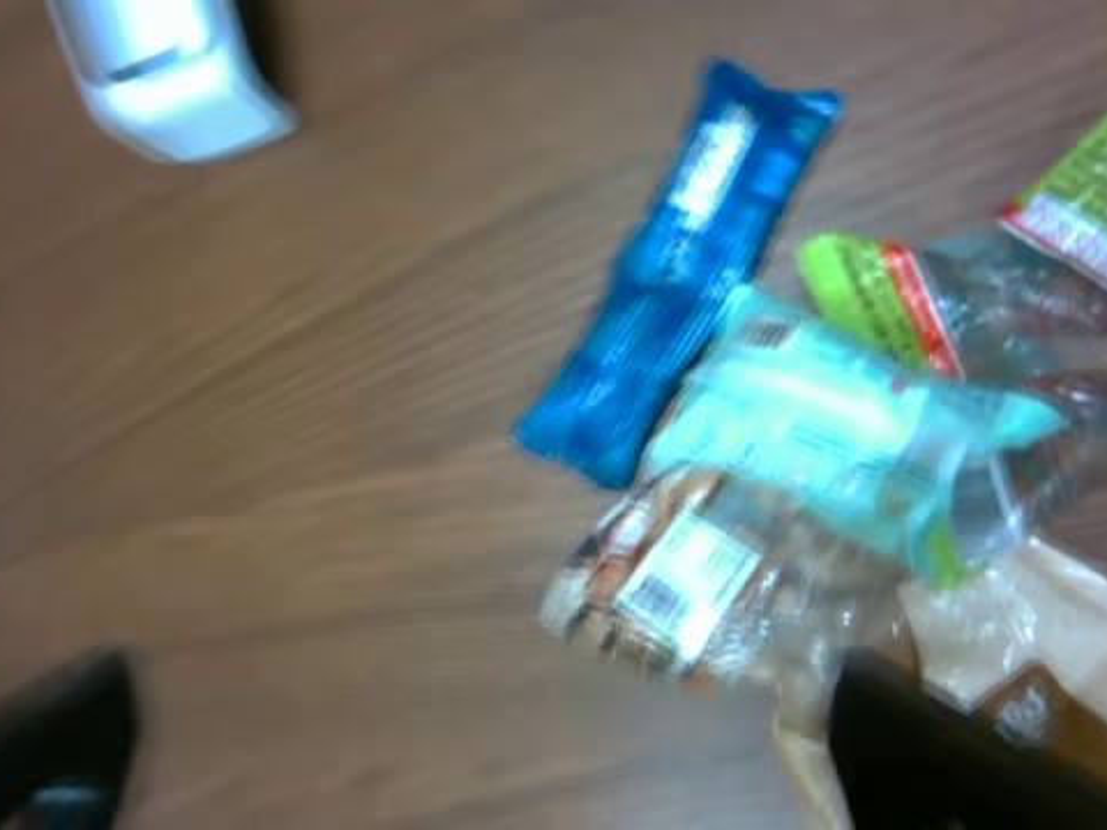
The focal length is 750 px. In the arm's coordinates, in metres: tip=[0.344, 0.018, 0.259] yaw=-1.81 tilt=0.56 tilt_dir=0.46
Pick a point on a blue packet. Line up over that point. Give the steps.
Blue packet: pixel (755, 130)
Where the gripper would land: (694, 494)
Gap right in the image ~ 0.022 m
Gap up in the image ~ 0.151 m
Image right, in the arm's axes = (cos(yaw), sin(yaw)) = (cos(-1.81), sin(-1.81)) = (-0.237, -0.972)
Image up, in the arm's axes = (-sin(yaw), cos(yaw)) = (0.972, -0.237)
Move = gap right * image right + gap up * image up = 0.022 * (-0.237, -0.972) + 0.151 * (0.972, -0.237) = (0.142, -0.057) m
Target = tip + move = (0.344, 0.018) + (0.142, -0.057) = (0.486, -0.039) m
Length of the move = sqrt(0.142**2 + (-0.057)**2) = 0.153 m
Lined up to begin with (within 0.02 m)? 0.153 >= 0.02, so no
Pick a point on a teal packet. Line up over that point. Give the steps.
Teal packet: pixel (801, 413)
Where the gripper would land: (694, 494)
Gap right in the image ~ 0.040 m
Gap up in the image ~ 0.033 m
Image right, in the arm's axes = (cos(yaw), sin(yaw)) = (cos(-1.81), sin(-1.81)) = (-0.237, -0.972)
Image up, in the arm's axes = (-sin(yaw), cos(yaw)) = (0.972, -0.237)
Move = gap right * image right + gap up * image up = 0.040 * (-0.237, -0.972) + 0.033 * (0.972, -0.237) = (0.023, -0.047) m
Target = tip + move = (0.344, 0.018) + (0.023, -0.047) = (0.367, -0.029) m
Length of the move = sqrt(0.023**2 + (-0.047)**2) = 0.052 m
Lined up to begin with (within 0.02 m)? 0.052 >= 0.02, so no
